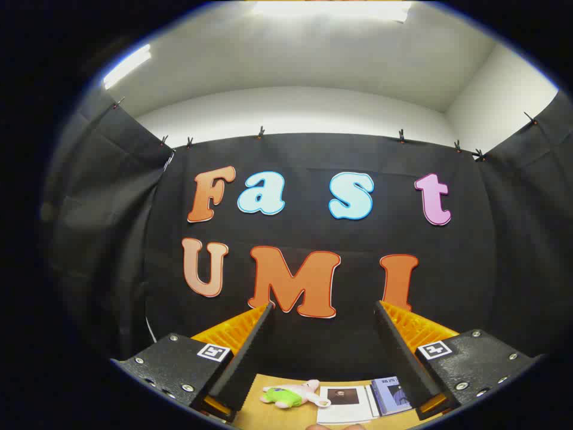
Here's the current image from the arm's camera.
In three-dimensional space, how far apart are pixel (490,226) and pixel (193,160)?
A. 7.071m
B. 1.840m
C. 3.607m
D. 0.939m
B
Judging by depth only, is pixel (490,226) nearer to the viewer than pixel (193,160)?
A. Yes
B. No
A
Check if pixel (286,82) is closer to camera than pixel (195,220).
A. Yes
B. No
B
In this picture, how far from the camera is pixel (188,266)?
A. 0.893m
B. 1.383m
A
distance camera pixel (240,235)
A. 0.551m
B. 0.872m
B
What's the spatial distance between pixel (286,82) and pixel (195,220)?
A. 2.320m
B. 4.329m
A
